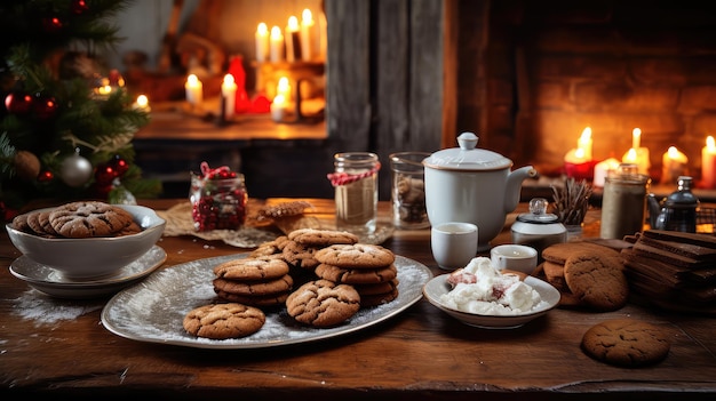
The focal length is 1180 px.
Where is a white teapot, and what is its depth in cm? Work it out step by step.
Position in the image: (472, 187)
Opposite edges: (422, 162), (515, 208)
Apparent span = sqrt((515 - 422)^2 + (208 - 162)^2) = 104 px
True span: about 12.7 cm
Distance = focal length * true span / apparent span = 1180 * 12.7 / 104 = 144.1 cm
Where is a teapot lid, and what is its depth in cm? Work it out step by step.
Position in the image: (467, 157)
Opposite edges: (424, 159), (511, 161)
Apparent span = sqrt((511 - 424)^2 + (161 - 159)^2) = 87 px
True span: about 10.7 cm
Distance = focal length * true span / apparent span = 1180 * 10.7 / 87 = 145.1 cm
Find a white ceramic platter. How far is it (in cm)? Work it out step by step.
Position in the image: (196, 290)
Opposite edges: (102, 311), (420, 297)
Apparent span = sqrt((420 - 102)^2 + (311 - 297)^2) = 318 px
True span: about 33.4 cm
Distance = focal length * true span / apparent span = 1180 * 33.4 / 318 = 123.9 cm
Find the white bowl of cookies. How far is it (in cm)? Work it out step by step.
Position in the image: (86, 237)
Opposite edges: (10, 240), (162, 232)
Apparent span = sqrt((162 - 10)^2 + (240 - 232)^2) = 152 px
True span: about 16.3 cm
Distance = focal length * true span / apparent span = 1180 * 16.3 / 152 = 126.5 cm
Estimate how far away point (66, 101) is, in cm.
179.6
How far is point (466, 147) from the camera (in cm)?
145.4
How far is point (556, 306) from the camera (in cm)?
123.6
